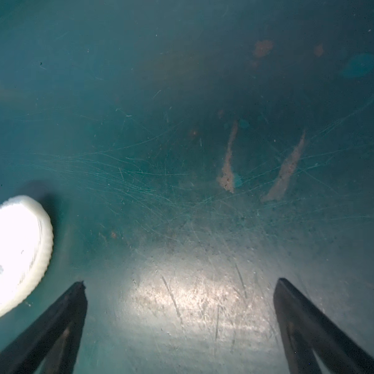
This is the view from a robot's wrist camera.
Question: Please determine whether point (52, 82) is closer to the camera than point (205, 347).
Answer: No.

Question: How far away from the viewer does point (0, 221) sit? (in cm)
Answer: 23.2

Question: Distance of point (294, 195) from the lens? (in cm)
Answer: 17.1

